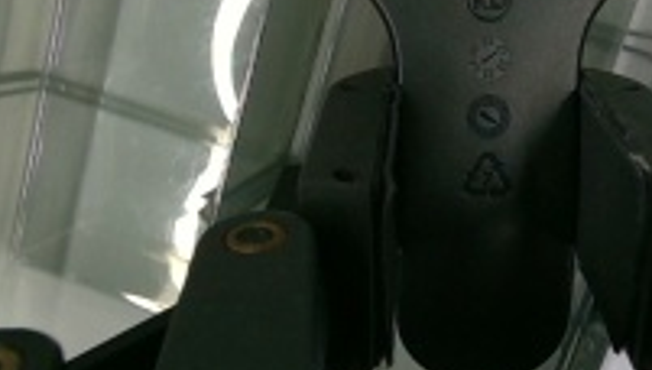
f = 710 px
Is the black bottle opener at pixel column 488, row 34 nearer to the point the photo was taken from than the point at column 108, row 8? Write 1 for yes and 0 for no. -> 1
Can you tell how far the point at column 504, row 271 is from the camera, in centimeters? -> approximately 9.1 cm
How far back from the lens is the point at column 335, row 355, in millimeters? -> approximately 79 mm
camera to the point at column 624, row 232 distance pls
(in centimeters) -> approximately 7.4 cm
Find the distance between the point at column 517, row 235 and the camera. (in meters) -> approximately 0.090 m
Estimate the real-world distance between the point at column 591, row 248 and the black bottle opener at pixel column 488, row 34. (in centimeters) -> approximately 3.0 cm
